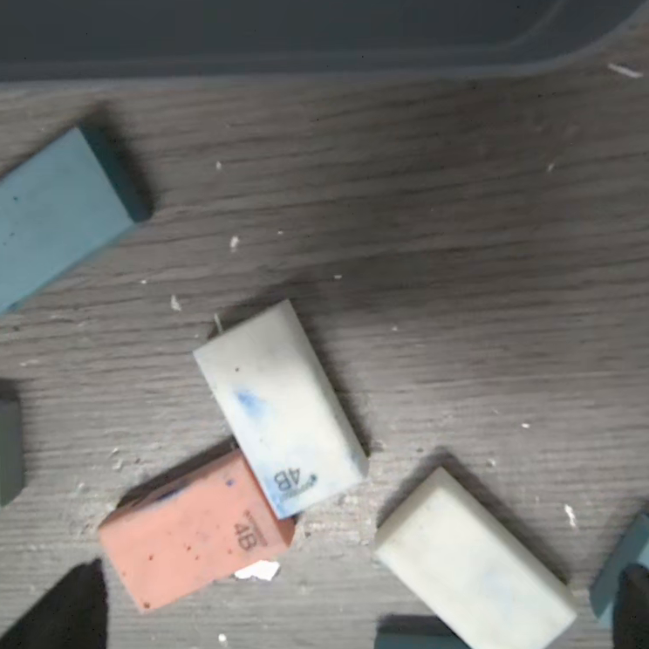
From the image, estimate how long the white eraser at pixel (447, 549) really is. ~0.046 m.
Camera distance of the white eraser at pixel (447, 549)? ~0.139 m.
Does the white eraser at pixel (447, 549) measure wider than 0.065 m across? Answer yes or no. No.
